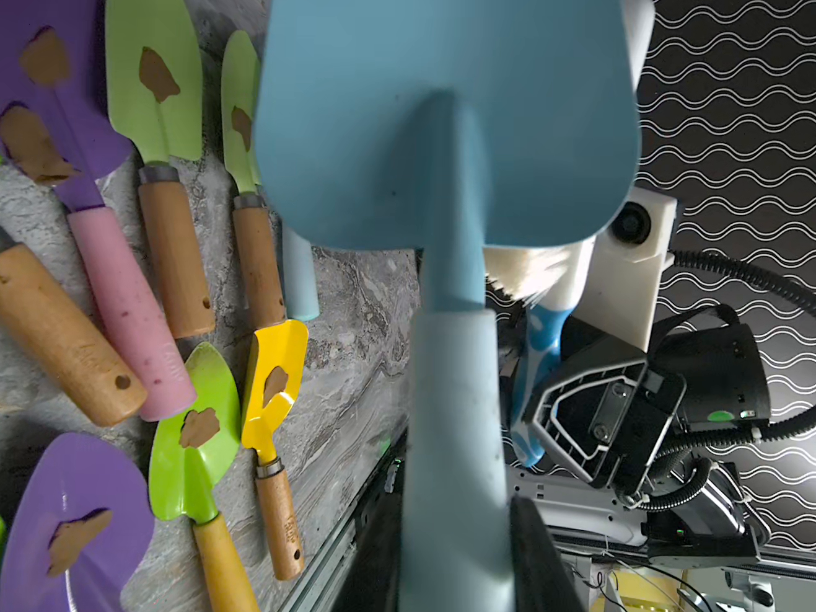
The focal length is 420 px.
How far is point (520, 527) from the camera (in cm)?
8.2
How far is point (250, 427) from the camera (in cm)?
31.1
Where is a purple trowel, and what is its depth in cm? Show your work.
Position in the image: (79, 538)
Edge pixels: (0, 576), (144, 553)
Span in the image = √((144 - 0)² + (576 - 553)²) = 146 px
True span ≈ 6.9 cm
Distance from the camera = focal length × true span / span in the image = 420 × 6.9 / 146 = 19.8 cm
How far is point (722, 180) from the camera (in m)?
0.706
